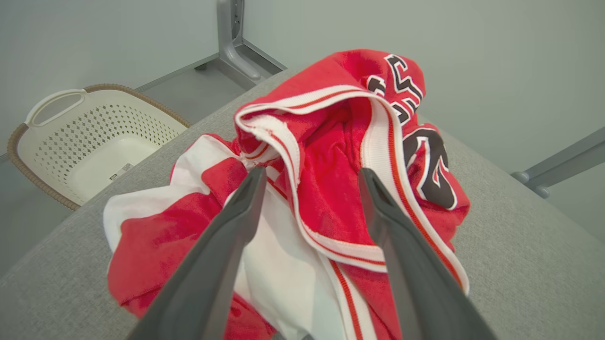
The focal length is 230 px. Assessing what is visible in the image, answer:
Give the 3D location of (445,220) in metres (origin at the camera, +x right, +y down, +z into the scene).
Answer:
(0.096, 0.039, 0.151)

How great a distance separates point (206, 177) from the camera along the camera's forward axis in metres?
0.176

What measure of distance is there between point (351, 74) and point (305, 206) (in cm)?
9.6

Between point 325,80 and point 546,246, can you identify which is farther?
point 546,246

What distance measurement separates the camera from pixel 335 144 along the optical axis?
14.9cm

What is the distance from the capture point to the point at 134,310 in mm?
115

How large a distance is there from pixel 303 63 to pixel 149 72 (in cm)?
43.1

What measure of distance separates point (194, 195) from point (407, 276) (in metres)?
0.156

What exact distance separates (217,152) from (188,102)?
1.953 feet

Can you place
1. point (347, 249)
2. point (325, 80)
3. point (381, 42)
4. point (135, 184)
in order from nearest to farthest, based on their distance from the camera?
point (347, 249) → point (325, 80) → point (135, 184) → point (381, 42)

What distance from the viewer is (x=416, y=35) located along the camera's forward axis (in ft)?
1.719

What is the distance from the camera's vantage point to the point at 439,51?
0.516m

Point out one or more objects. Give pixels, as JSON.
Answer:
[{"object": "crumpled red-and-white mesh jersey", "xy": [331, 141]}]

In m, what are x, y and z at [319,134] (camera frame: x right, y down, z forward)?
(0.013, -0.018, 0.155)

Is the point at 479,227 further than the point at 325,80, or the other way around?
the point at 479,227

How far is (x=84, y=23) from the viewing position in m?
0.402

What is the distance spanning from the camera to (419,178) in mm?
143

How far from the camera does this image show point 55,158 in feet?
1.453
